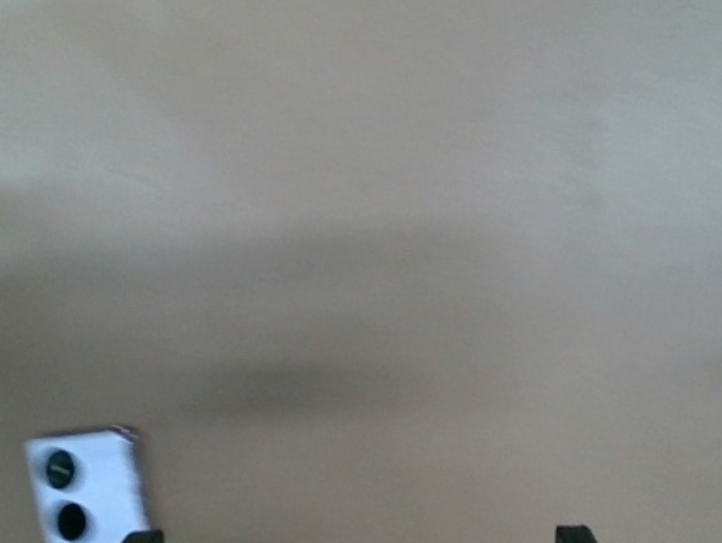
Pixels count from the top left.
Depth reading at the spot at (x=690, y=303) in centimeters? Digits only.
40
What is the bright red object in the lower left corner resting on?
The object there is white, not red; it's on a plain beige-grey surface.
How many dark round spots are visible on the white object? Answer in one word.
Two
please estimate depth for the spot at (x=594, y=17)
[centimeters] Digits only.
40
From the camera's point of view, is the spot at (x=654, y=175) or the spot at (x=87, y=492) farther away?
spot at (x=87, y=492)
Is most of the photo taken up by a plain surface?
Yes, a plain beige-grey surface fills most of the photo.
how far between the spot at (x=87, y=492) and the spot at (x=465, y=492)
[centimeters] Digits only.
27
